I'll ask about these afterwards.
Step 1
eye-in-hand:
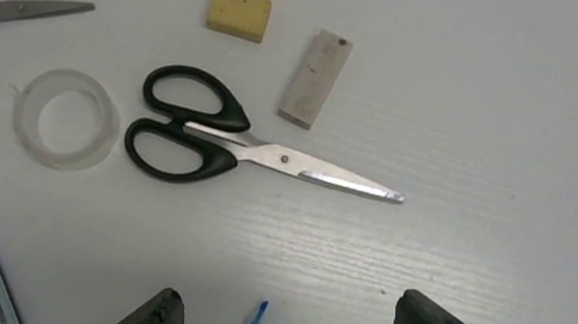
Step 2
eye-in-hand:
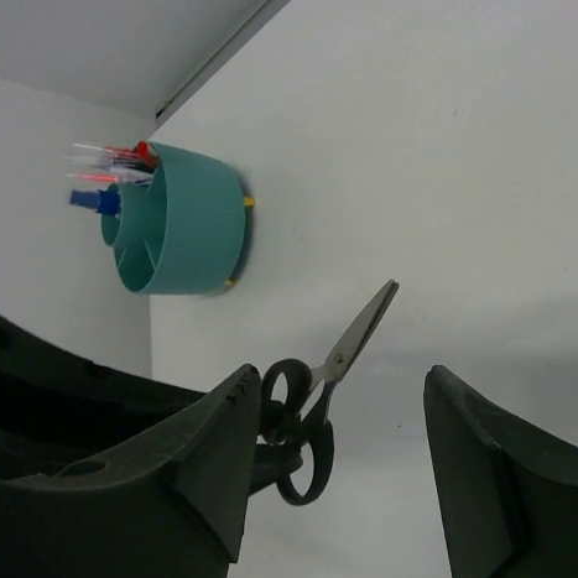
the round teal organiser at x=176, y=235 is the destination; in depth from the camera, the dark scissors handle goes farther
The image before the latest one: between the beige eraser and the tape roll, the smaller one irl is the beige eraser.
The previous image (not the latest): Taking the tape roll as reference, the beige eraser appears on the right side in the photo.
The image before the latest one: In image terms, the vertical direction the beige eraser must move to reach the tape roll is down.
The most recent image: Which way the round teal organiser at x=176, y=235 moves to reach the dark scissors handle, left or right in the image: right.
